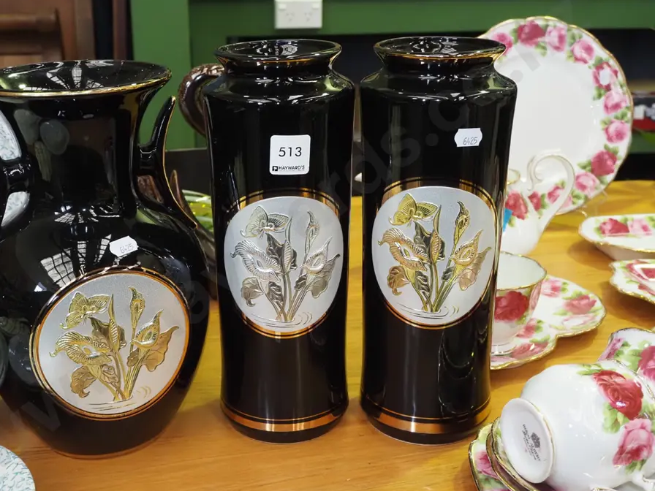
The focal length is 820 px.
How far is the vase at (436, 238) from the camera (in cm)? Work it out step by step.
Endpoints: (436, 36), (436, 443)
Physical size: about 32.1 cm
Apparent size = 443 - 36 = 407 px
Distance from the camera = focal length * physical size / apparent size = 820 * 32.1 / 407 = 64.7 cm
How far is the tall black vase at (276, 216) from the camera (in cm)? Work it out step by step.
Endpoints: (258, 41), (314, 437)
Physical size: about 31.8 cm
Apparent size = sqrt((314 - 258)^2 + (437 - 41)^2) = 400 px
Distance from the camera = focal length * physical size / apparent size = 820 * 31.8 / 400 = 65.2 cm
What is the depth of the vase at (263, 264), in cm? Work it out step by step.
Endpoints: (265, 38), (265, 441)
Physical size: about 32.0 cm
Apparent size = 441 - 38 = 403 px
Distance from the camera = focal length * physical size / apparent size = 820 * 32.0 / 403 = 65.1 cm
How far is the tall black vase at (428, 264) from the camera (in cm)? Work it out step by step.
Endpoints: (436, 36), (436, 444)
Physical size: about 32.2 cm
Apparent size = 444 - 36 = 408 px
Distance from the camera = focal length * physical size / apparent size = 820 * 32.2 / 408 = 64.7 cm
